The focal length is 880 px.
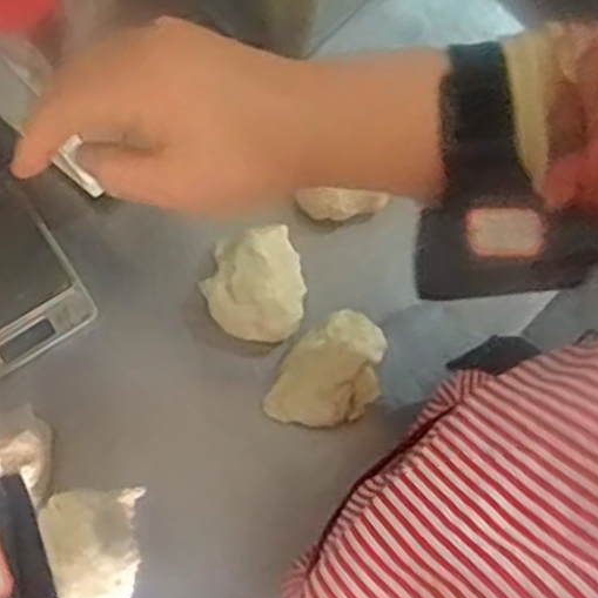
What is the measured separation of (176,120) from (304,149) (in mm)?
50

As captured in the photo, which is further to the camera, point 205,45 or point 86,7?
point 86,7

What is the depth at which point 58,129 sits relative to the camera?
359 mm

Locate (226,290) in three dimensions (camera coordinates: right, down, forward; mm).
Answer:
(-48, -5, 583)

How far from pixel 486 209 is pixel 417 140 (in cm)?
3.8

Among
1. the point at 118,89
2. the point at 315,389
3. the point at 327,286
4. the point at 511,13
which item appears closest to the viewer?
the point at 118,89

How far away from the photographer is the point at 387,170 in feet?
1.144

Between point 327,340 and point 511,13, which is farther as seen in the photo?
point 511,13

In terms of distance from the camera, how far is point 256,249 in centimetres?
58.2

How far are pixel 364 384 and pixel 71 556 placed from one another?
0.701 ft

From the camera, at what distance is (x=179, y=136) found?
342mm

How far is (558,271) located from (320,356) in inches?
9.26

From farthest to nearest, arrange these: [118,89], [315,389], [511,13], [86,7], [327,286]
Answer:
1. [511,13]
2. [327,286]
3. [315,389]
4. [86,7]
5. [118,89]

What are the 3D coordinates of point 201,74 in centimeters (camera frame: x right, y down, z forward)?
(-3.7, -8.5, 33.9)

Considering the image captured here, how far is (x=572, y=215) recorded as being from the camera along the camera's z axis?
13.75 inches

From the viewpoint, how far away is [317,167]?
0.347 meters

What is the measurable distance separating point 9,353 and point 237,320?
15.7 cm

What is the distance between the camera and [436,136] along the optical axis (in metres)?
0.347

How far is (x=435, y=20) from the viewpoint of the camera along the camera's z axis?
0.677m

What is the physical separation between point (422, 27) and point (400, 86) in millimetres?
359

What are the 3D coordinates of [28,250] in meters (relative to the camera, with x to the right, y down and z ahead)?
(-0.184, -0.033, 0.593)

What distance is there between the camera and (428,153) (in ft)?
1.142

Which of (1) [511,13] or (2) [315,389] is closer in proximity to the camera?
(2) [315,389]
